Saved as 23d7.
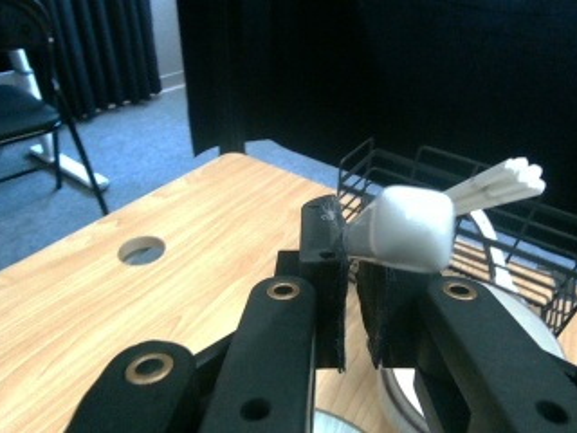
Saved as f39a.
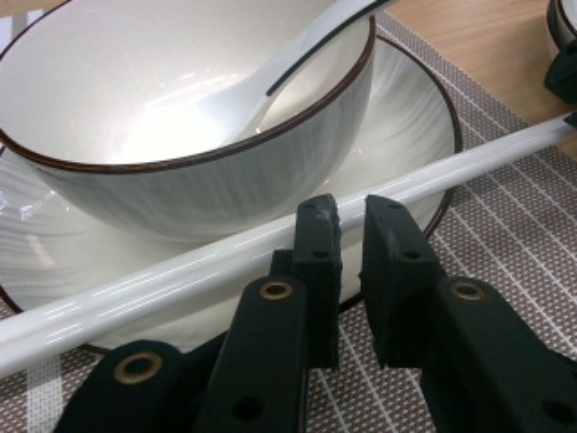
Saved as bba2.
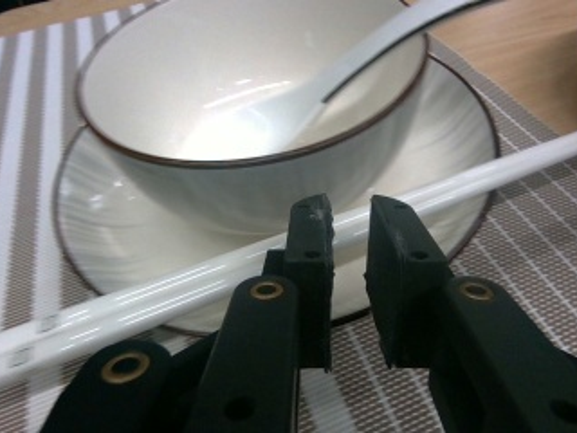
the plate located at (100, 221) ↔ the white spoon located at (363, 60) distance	0.12 m.
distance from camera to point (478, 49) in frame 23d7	1.05 m.
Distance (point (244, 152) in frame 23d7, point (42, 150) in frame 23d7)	0.91 m.
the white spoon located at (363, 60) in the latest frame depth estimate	0.13 m.
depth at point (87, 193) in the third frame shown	0.17 m.
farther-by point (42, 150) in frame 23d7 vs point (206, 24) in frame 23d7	0.46 m.
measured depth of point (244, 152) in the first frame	1.59 m.
